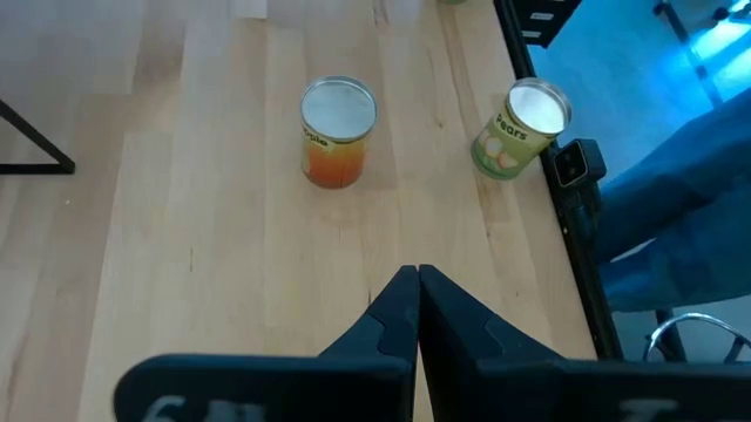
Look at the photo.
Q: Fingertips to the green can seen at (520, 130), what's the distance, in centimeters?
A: I'd put it at 30.5 centimeters.
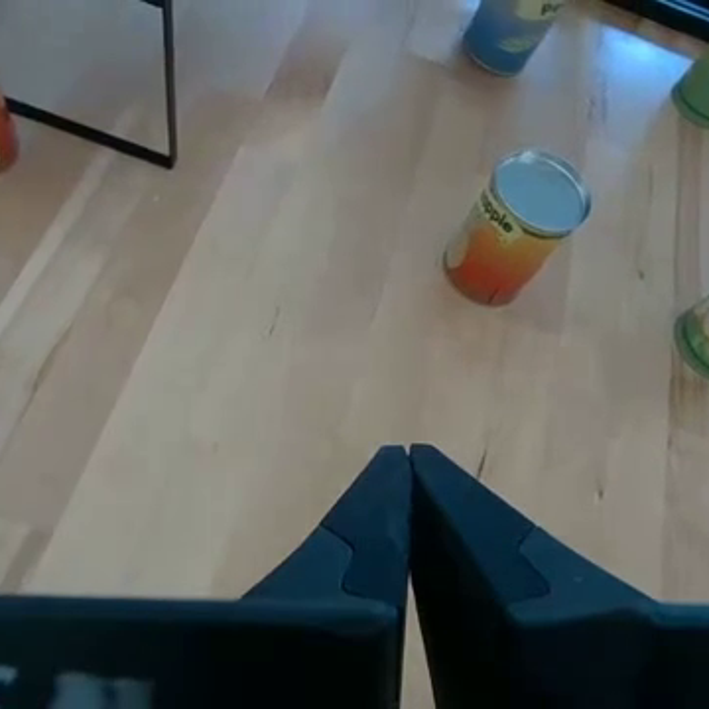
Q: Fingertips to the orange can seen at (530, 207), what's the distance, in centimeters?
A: I'd put it at 33.9 centimeters.
